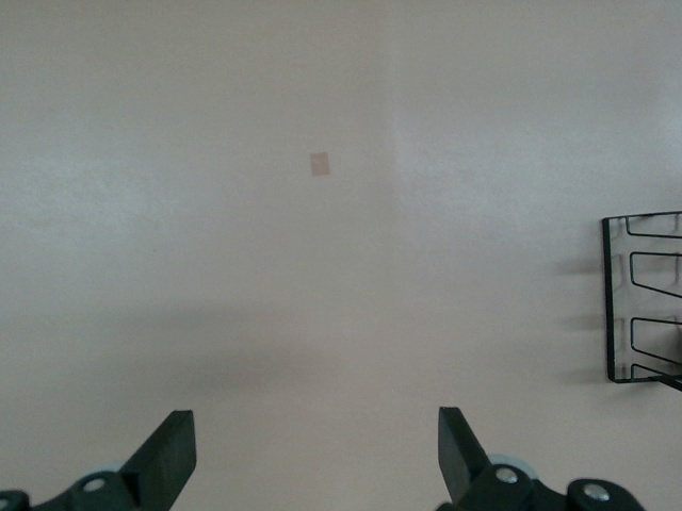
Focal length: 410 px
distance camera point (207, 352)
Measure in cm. 56 cm
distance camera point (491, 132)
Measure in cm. 55 cm
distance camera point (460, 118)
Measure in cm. 55 cm
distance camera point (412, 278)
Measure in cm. 56 cm
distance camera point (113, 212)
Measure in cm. 56 cm
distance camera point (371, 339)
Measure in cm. 56 cm
